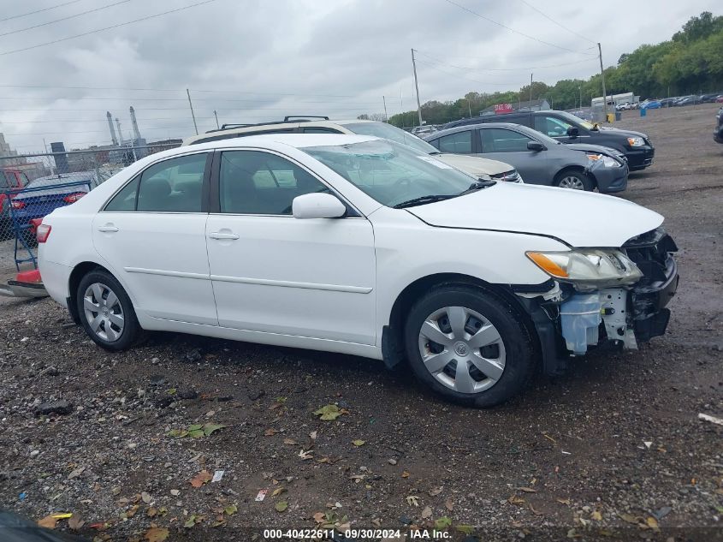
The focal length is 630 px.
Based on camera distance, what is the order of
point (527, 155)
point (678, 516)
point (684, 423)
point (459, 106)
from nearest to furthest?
point (678, 516) < point (684, 423) < point (527, 155) < point (459, 106)

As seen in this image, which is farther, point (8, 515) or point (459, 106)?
point (459, 106)

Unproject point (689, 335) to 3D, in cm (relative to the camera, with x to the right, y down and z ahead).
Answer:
(237, 46, 454)

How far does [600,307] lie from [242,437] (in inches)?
88.4

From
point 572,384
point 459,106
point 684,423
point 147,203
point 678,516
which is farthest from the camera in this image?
point 459,106

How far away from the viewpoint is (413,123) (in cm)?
5334

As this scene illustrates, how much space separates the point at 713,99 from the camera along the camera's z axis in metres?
66.9

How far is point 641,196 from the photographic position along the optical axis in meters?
11.1

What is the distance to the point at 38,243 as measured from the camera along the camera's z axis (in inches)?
233

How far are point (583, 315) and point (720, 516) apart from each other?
1181mm

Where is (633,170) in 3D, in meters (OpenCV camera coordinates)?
(6.09, -2.24, 14.09)

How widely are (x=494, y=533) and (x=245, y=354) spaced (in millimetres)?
2943

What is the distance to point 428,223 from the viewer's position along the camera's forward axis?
385cm

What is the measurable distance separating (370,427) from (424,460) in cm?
51

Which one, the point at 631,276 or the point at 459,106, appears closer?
the point at 631,276

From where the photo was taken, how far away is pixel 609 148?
40.4 ft

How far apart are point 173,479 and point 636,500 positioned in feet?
7.75

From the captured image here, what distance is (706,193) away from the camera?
10297 mm

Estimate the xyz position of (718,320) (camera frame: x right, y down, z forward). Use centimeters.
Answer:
(269, 37, 475)

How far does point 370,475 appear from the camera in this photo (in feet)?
10.8

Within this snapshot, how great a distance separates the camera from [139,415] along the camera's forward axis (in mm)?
4336

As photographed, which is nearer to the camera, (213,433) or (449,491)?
(449,491)

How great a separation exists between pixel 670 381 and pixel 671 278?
63 centimetres
